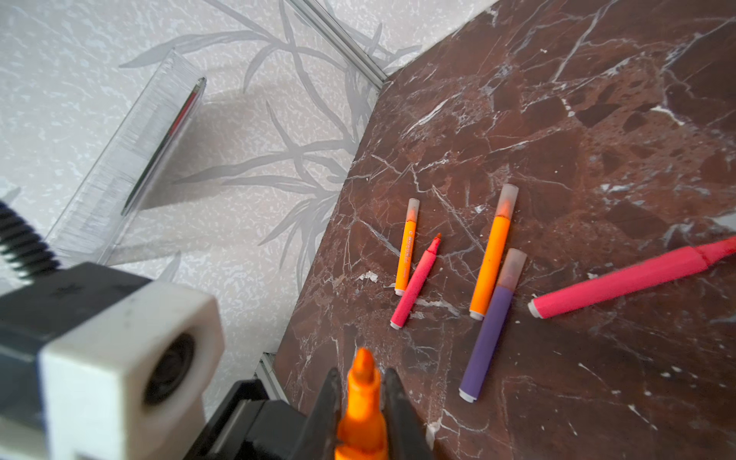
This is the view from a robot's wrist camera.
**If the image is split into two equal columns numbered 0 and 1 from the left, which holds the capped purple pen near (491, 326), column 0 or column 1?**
Column 1

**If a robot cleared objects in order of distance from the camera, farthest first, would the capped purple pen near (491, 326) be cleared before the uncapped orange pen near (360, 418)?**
Yes

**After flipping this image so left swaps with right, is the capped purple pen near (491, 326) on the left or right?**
Left

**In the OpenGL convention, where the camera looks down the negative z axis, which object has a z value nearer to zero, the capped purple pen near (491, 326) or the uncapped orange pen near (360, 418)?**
The uncapped orange pen

